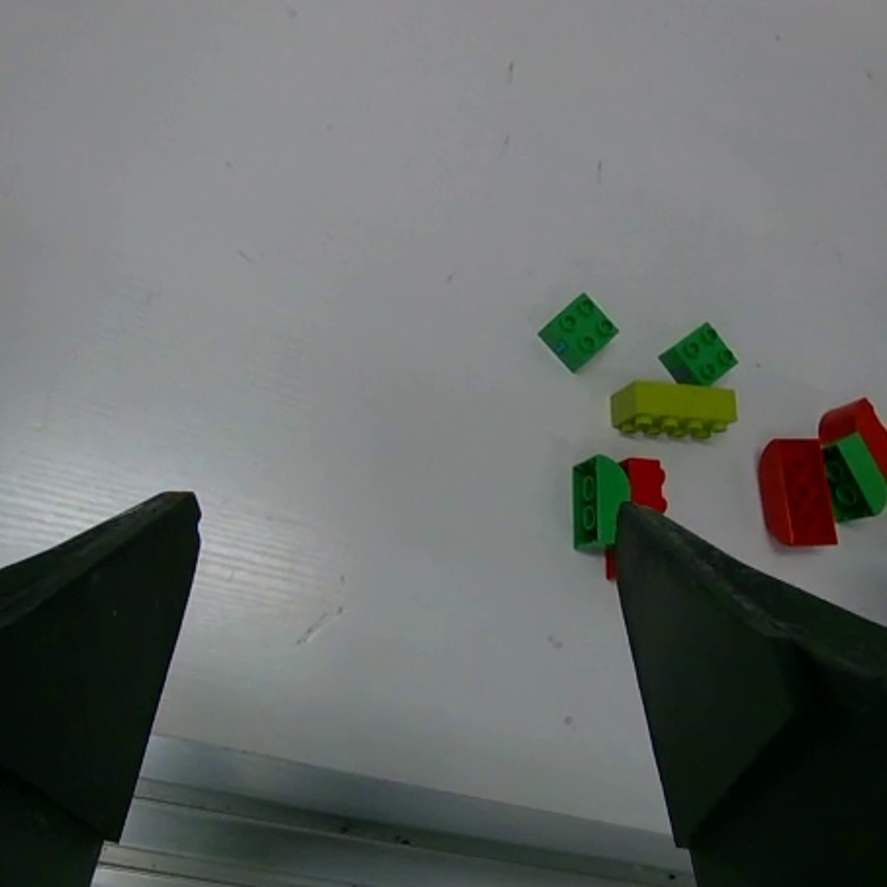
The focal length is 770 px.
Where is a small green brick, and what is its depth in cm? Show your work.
Location: (578, 333)
Edge pixels: (554, 354), (601, 311)
Apparent span = sqrt((601 - 554)^2 + (354 - 311)^2) = 64 px
Physical span ≈ 3.6 cm
Depth = focal length * physical span / apparent span = 770 * 3.6 / 64 = 43.3 cm
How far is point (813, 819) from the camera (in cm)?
7.2
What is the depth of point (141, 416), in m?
0.384
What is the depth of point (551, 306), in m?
0.458
